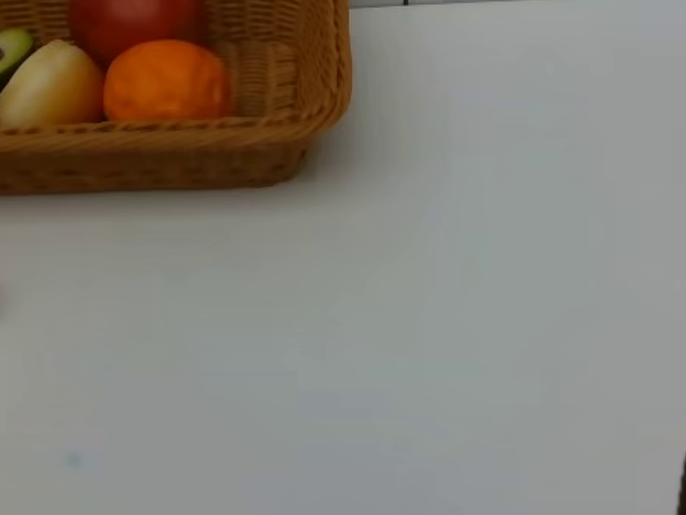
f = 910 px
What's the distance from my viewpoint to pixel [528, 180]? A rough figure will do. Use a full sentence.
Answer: From the viewpoint of this photo, pixel [528, 180] is 53 centimetres away.
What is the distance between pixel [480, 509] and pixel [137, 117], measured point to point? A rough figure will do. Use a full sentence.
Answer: The segment joining pixel [480, 509] and pixel [137, 117] has a length of 27 centimetres.
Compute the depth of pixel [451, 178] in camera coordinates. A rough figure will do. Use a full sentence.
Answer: The camera sees pixel [451, 178] at a depth of 54 centimetres.
